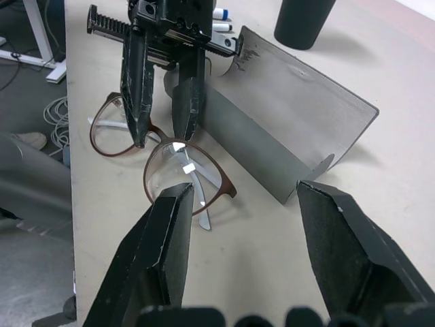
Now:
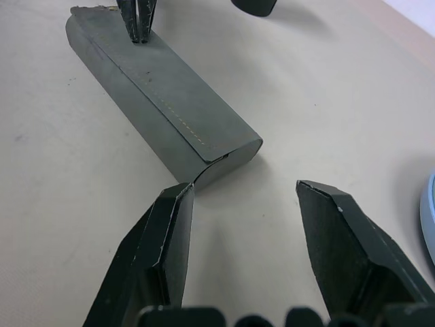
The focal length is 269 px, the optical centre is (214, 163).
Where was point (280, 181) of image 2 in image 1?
hidden
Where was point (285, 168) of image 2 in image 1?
hidden
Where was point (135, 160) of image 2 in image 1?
hidden
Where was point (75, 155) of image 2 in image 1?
[129, 204]
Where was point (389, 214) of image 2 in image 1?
[427, 250]
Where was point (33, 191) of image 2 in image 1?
[99, 237]
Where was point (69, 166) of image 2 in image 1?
[126, 214]
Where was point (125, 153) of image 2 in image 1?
hidden
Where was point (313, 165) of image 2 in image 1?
hidden
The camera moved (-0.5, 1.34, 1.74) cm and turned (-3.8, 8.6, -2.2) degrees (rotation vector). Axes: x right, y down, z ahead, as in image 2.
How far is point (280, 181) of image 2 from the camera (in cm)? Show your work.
Same point in image 1: hidden, so can't triangulate
Depth: about 13.6 cm
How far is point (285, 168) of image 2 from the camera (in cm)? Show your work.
Same point in image 1: hidden, so can't triangulate
Depth: about 14.4 cm
